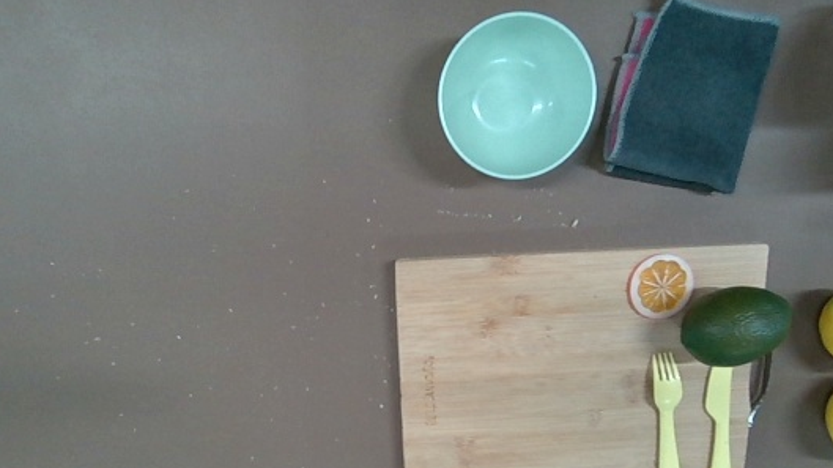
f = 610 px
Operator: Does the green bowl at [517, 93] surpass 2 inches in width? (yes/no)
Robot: yes
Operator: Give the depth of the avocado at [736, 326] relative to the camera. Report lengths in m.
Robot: 0.487 meters
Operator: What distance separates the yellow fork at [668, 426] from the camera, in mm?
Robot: 566 millimeters
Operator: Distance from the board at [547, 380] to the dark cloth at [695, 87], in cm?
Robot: 27.5 centimeters
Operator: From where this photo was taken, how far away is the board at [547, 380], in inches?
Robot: 22.0 inches
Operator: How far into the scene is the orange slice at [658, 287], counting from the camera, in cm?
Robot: 53.4 centimeters
